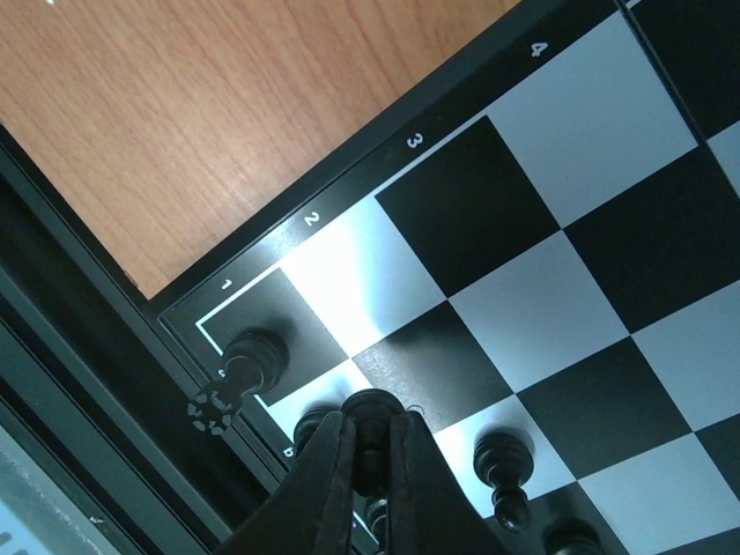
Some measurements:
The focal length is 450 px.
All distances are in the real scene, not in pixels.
point (149, 103)–point (333, 212) distance:
67 mm
nearest to cam (point (149, 103)|point (334, 161)):
Point (334, 161)
closest to lens, point (281, 324) or point (470, 142):
Point (470, 142)
nearest to cam (point (257, 503)|point (333, 212)):
Point (333, 212)
camera range to point (674, 433):
114 mm
line length point (470, 142) to point (674, 433):
90 mm
